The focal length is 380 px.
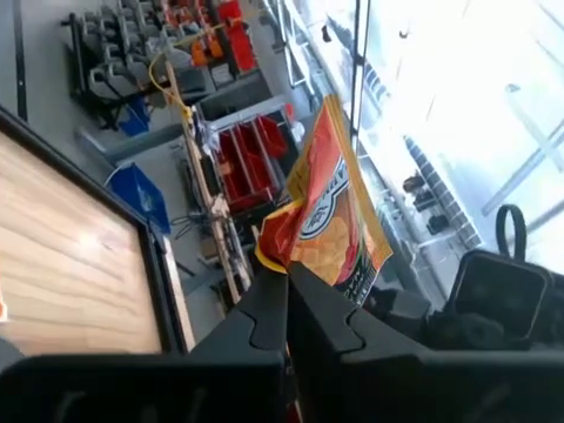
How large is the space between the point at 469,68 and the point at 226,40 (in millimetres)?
2159

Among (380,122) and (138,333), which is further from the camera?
(380,122)

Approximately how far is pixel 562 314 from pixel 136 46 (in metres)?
3.185

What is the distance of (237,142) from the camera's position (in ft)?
18.425

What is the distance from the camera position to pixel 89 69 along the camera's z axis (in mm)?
2859

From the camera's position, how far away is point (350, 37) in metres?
4.844

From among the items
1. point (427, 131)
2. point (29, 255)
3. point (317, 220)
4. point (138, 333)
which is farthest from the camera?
point (427, 131)

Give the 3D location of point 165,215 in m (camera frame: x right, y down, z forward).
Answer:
(-1.036, 0.037, 3.290)

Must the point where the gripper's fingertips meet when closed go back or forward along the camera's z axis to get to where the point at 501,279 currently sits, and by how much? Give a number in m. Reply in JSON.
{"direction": "forward", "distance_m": 0.135}

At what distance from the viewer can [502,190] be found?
359.8 cm

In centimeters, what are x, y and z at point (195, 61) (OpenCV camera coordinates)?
(-65.9, -113.7, 284.8)

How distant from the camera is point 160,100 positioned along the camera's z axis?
3113 millimetres

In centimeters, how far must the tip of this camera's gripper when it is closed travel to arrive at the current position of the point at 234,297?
192.6

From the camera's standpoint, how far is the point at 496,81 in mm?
3247

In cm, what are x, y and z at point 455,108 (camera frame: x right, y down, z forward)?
(167.7, -100.0, 384.0)

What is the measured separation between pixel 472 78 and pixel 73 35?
3426 millimetres

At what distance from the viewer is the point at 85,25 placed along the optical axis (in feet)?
9.961

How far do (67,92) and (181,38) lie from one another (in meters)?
0.937

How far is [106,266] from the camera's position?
0.561 meters

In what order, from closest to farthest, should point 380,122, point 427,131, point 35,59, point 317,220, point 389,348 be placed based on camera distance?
point 389,348, point 317,220, point 35,59, point 427,131, point 380,122

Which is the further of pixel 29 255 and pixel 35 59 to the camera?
pixel 35 59

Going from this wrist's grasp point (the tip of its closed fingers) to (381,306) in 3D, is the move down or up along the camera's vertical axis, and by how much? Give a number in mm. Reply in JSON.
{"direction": "down", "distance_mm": 37}

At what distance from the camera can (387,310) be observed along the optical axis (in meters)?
0.226

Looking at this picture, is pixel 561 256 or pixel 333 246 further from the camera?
pixel 561 256

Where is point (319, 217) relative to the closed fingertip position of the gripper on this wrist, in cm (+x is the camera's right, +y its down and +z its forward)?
(1.0, -1.8, 0.5)

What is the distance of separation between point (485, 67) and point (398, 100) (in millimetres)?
1400

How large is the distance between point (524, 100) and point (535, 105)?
99 millimetres
